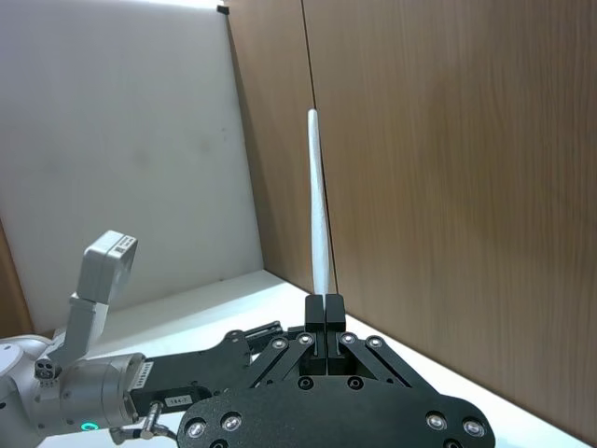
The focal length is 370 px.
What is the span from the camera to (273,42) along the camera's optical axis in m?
0.670

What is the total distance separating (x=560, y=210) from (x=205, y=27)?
82.7 cm

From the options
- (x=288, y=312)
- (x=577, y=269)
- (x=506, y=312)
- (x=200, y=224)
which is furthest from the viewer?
(x=200, y=224)

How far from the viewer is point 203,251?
912mm

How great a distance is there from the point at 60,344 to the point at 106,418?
70 mm

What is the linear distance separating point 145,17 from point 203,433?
0.903m

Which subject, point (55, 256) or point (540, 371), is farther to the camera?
point (55, 256)

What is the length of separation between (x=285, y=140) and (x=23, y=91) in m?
0.513

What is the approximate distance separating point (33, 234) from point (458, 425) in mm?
861

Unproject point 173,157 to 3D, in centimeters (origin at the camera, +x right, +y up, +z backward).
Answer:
(-28.4, 15.5, -84.8)

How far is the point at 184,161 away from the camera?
0.861 metres

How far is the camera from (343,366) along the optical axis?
14.6 centimetres

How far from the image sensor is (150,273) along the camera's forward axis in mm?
858

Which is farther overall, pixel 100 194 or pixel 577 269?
pixel 100 194

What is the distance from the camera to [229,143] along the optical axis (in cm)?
90.8

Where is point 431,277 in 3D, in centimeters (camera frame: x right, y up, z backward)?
(16.5, -6.5, -44.7)

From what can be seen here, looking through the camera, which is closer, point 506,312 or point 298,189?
point 506,312

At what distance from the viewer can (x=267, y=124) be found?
2.554 ft

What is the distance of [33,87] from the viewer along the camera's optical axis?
0.706 m

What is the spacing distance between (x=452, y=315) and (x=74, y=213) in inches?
29.28

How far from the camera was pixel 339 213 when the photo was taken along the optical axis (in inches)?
23.47

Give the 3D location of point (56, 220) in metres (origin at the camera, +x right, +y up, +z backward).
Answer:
(-0.495, 0.008, -0.753)

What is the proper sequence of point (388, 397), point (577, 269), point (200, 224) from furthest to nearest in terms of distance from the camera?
point (200, 224) → point (577, 269) → point (388, 397)
